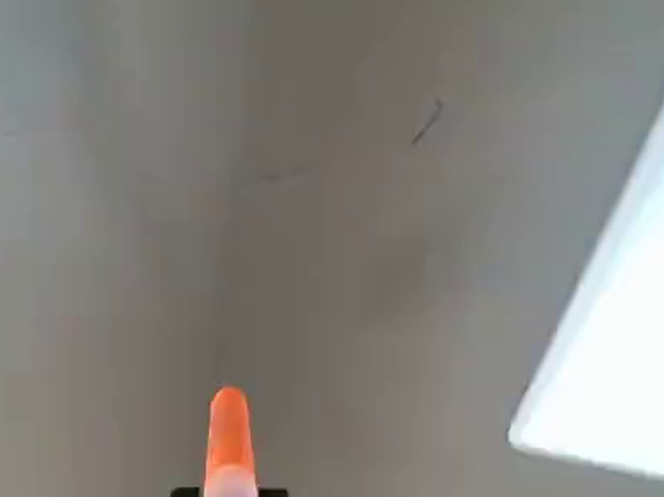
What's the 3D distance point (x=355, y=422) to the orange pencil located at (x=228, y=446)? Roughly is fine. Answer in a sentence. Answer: The Euclidean distance from point (x=355, y=422) to the orange pencil located at (x=228, y=446) measures 20 cm.
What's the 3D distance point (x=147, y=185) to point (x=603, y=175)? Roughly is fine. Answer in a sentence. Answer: The Euclidean distance from point (x=147, y=185) to point (x=603, y=175) measures 20 cm.
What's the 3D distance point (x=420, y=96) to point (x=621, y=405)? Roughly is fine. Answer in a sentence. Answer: The Euclidean distance from point (x=420, y=96) to point (x=621, y=405) measures 20 cm.
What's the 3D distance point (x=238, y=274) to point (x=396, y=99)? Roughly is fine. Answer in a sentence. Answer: The Euclidean distance from point (x=238, y=274) to point (x=396, y=99) measures 11 cm.
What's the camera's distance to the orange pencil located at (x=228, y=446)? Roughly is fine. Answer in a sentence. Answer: The orange pencil located at (x=228, y=446) has a depth from the camera of 17 cm.
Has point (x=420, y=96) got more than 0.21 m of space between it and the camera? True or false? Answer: True
